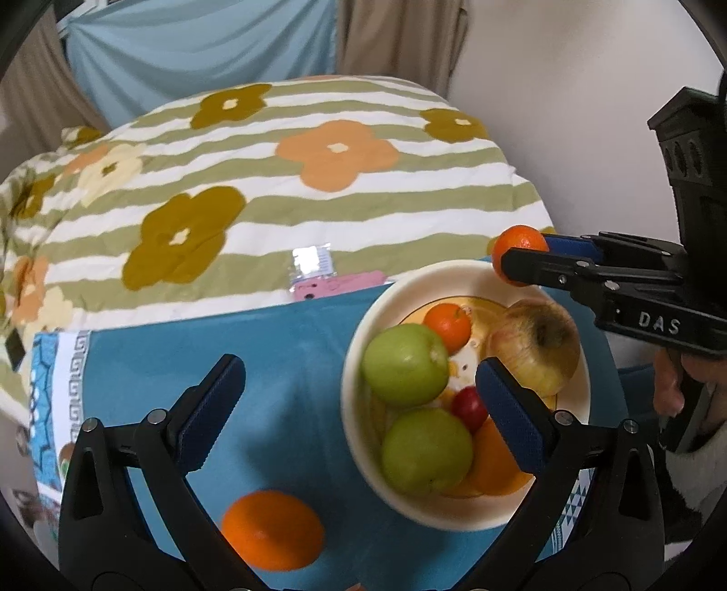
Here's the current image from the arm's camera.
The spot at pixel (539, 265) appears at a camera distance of 4.8 inches.
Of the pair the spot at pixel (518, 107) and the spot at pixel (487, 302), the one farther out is the spot at pixel (518, 107).
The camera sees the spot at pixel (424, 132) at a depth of 27.7 inches.
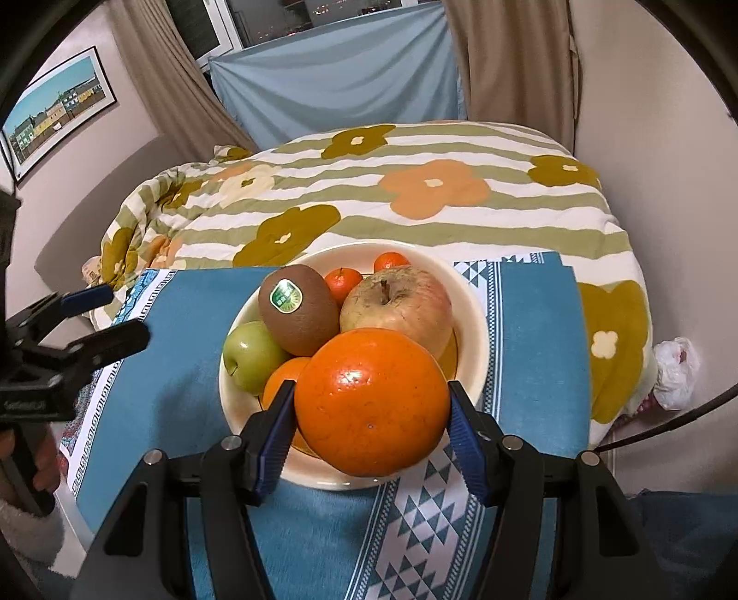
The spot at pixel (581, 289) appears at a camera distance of 15.3 inches.
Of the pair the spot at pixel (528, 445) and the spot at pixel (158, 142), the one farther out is the spot at pixel (158, 142).
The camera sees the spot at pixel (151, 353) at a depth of 11.2 inches.
